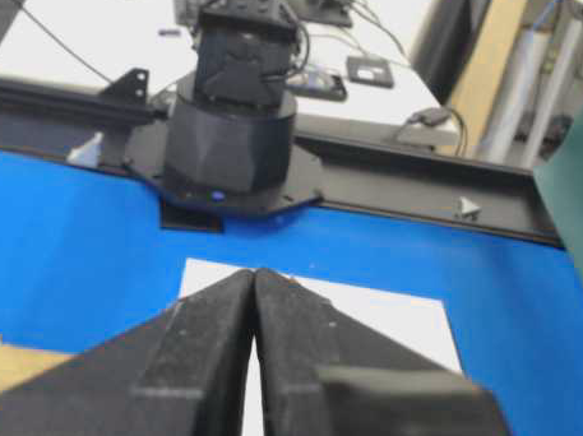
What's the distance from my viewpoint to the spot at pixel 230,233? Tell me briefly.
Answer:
Maybe 75.7 cm.
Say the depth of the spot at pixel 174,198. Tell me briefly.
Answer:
The camera is 75.4 cm from the spot at pixel 174,198.
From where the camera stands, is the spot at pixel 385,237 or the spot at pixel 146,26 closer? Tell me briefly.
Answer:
It looks like the spot at pixel 385,237 is nearer.
